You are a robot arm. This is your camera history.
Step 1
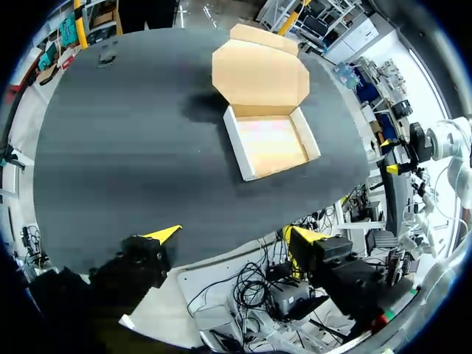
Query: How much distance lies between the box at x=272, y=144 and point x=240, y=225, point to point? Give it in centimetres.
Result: 18.4 centimeters
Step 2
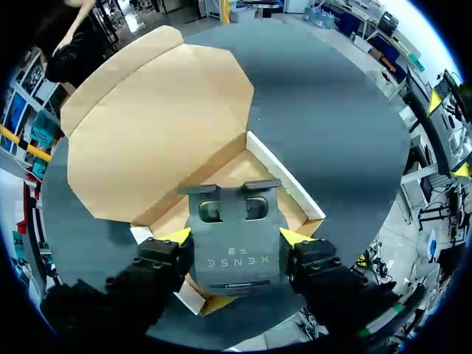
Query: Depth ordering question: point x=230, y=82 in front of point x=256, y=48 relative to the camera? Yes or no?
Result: yes
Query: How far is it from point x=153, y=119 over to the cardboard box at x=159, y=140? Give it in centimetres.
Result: 2.4 centimeters
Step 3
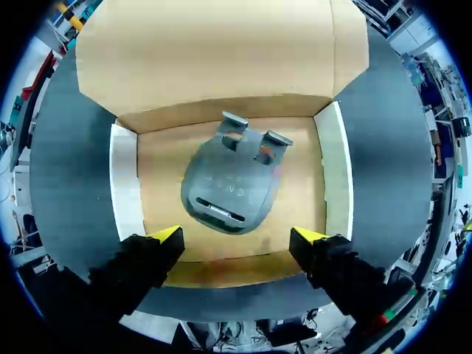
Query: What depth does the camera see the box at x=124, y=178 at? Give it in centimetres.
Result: 11.4 centimeters
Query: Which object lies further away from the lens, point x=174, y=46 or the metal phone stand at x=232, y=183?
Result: the metal phone stand at x=232, y=183
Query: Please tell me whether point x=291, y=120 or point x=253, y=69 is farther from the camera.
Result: point x=291, y=120
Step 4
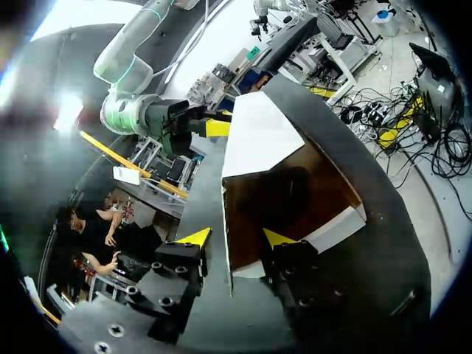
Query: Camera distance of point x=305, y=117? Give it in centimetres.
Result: 24.4 centimeters
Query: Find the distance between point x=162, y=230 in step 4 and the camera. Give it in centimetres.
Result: 340.3 centimeters
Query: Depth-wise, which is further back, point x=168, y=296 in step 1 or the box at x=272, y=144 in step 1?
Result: point x=168, y=296 in step 1
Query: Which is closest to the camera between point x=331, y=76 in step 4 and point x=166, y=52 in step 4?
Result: point x=331, y=76 in step 4
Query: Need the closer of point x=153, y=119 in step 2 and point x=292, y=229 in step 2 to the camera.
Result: point x=153, y=119 in step 2
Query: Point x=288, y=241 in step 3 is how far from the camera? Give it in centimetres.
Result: 13.5 centimeters
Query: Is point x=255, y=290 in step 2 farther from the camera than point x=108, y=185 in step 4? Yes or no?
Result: no
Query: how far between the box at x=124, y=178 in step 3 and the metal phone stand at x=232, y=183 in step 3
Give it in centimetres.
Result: 9.7 centimeters
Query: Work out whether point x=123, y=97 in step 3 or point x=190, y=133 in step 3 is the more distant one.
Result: point x=190, y=133 in step 3
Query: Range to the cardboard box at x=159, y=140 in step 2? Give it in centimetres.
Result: 14.7 centimeters
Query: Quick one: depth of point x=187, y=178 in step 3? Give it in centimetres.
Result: 12.9 centimeters
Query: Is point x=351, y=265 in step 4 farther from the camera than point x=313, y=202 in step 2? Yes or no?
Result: no
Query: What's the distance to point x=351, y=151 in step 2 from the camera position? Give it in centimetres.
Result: 21.6 centimeters
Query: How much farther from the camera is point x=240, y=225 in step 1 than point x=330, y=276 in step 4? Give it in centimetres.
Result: 17.8 centimeters
